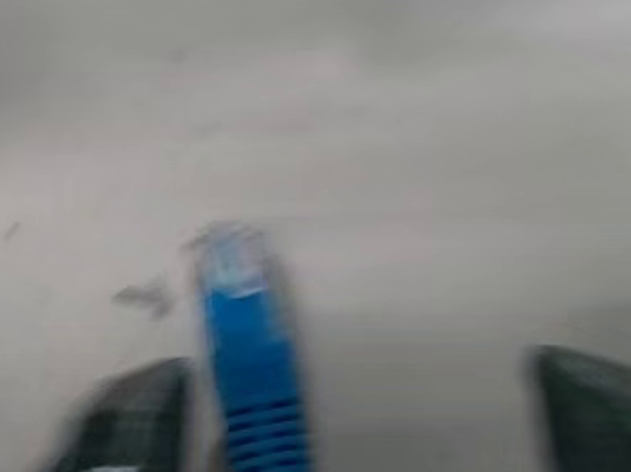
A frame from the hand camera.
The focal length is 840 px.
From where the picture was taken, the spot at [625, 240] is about 130 mm away.
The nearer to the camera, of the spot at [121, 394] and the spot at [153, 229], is the spot at [121, 394].
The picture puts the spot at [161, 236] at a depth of 127 mm.
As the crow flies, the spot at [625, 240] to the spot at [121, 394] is 81 mm.
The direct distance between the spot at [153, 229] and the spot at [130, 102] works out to 26 mm.
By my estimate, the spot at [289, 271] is 124 mm from the camera.
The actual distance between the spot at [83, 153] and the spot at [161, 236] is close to 21 mm.
